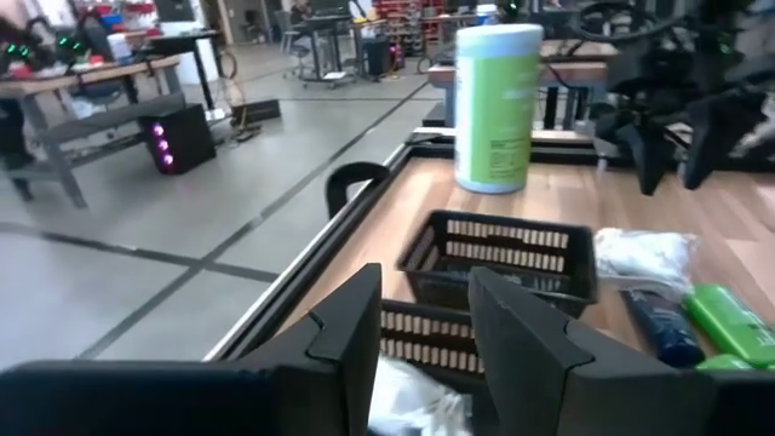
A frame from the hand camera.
What's the spatial distance between the tall pale-green cylinder at column 499, row 49 and the green bottle at column 741, row 333?
Answer:
Roughly 37.5 cm.
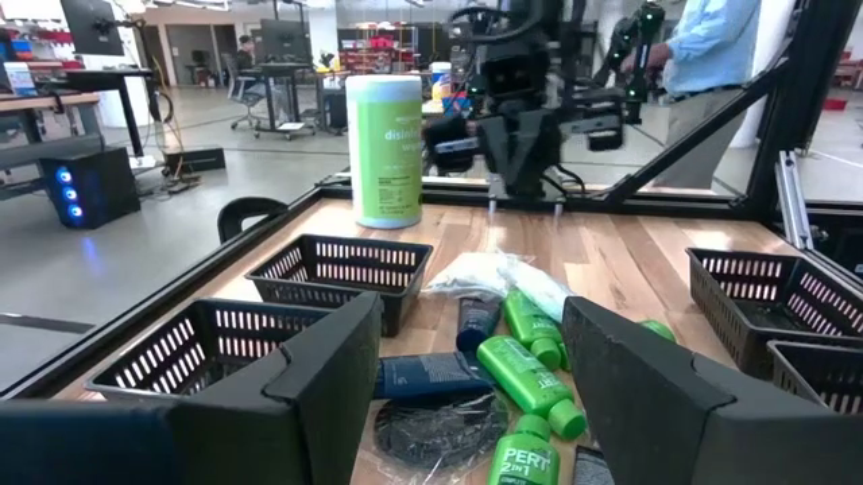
What's the spatial distance between the tall pale-green cylinder at column 384, row 96 and the green tube at column 537, row 391?
Answer:
Roughly 44.0 cm.
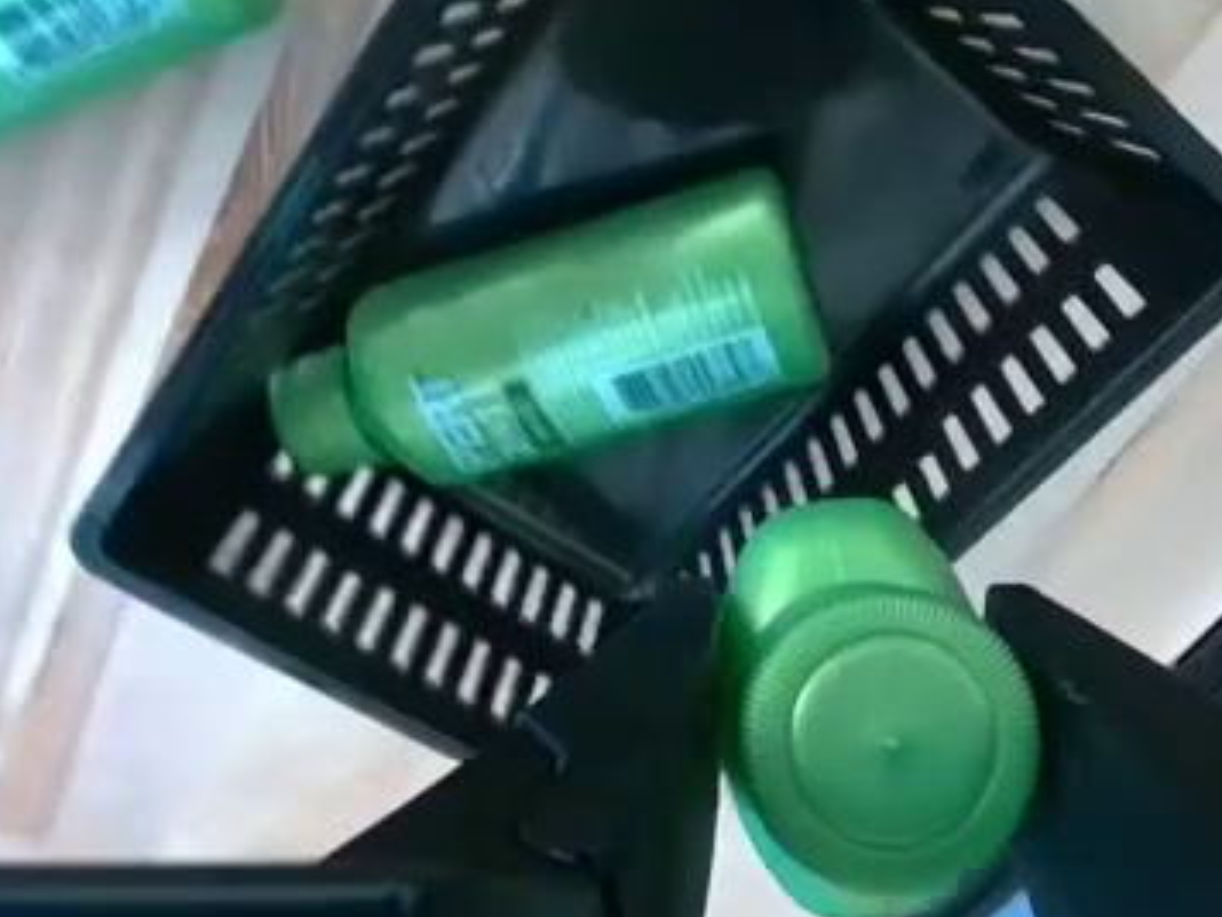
What's the spatial distance between the green tube at column 880, row 722 and the green bottle at column 581, row 338?
Answer:
Roughly 11.8 cm.
